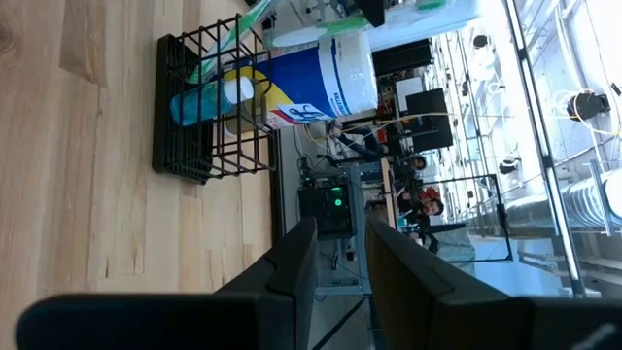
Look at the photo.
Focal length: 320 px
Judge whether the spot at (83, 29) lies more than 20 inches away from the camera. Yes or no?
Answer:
No
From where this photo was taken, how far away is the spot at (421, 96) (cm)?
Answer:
361.7 centimetres from the camera.
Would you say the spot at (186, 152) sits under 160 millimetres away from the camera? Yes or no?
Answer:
No
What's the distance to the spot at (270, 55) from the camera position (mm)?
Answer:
392 millimetres, roughly.
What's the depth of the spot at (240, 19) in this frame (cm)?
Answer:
Depth: 31.3 centimetres.
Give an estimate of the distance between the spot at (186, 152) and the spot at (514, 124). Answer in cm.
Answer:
My estimate is 495.8 centimetres.
